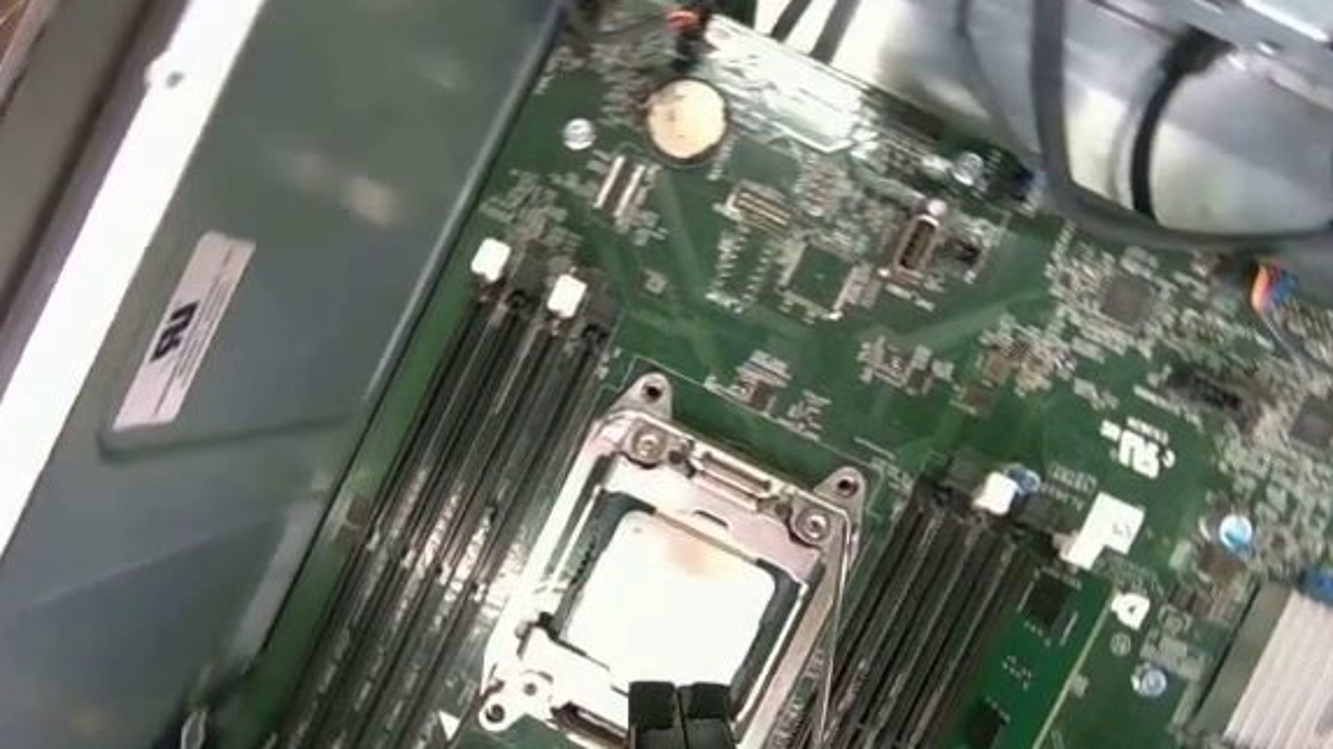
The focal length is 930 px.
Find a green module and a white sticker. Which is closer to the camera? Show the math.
Green module: pixel (764, 368), depth ≈ 23.9 cm
White sticker: pixel (201, 298), depth ≈ 13.1 cm
Depths: 13.1 < 23.9
Closer: white sticker
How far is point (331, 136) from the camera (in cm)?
14.6
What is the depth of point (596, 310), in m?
0.22
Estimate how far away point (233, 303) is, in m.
0.14
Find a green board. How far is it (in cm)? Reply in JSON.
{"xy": [1034, 352], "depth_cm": 23.7}
